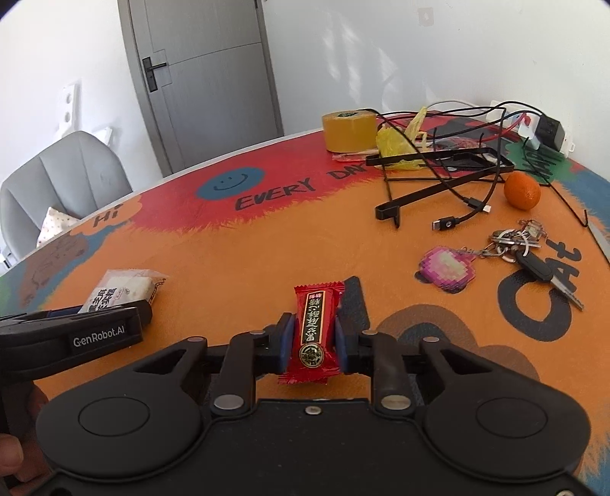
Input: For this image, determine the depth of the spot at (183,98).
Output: I'd say 1.435 m.
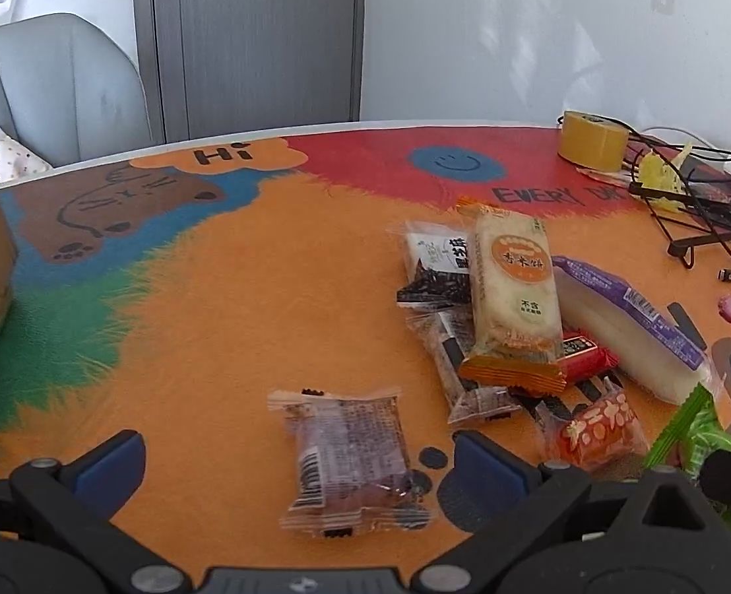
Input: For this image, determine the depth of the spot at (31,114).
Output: I'd say 0.675 m.
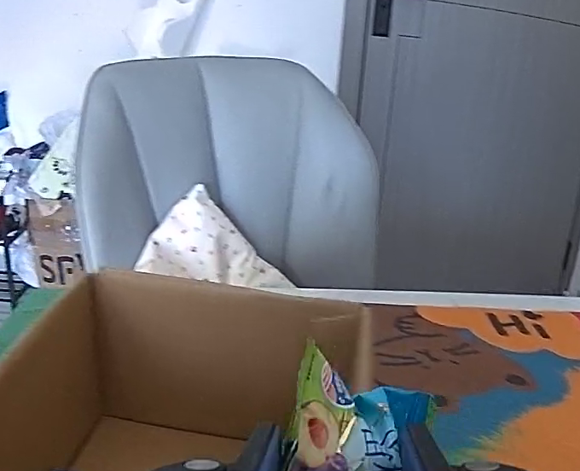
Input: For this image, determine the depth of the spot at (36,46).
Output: I'd say 1.848 m.
